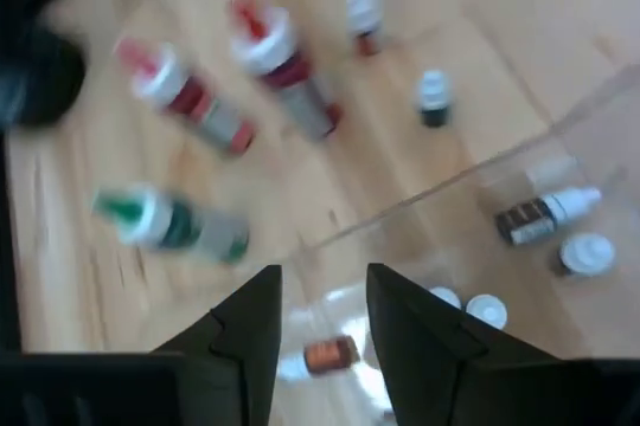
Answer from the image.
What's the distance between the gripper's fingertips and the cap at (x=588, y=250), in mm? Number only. 140
